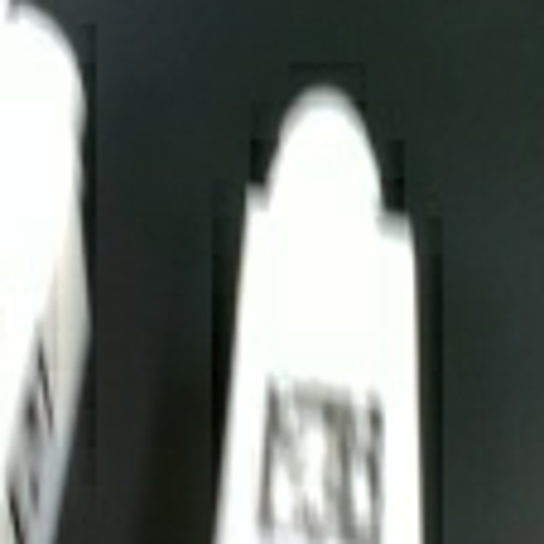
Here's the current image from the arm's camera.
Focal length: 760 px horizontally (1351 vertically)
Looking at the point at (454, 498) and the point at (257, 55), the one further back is the point at (257, 55).
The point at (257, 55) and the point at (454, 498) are 8.0cm apart.
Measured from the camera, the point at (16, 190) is 13.1cm away.
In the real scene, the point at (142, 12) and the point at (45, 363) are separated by 7.8cm, point to point.
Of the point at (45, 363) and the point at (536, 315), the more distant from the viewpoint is the point at (536, 315).
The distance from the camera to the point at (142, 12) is 19.3cm.
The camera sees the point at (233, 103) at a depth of 18.4cm.
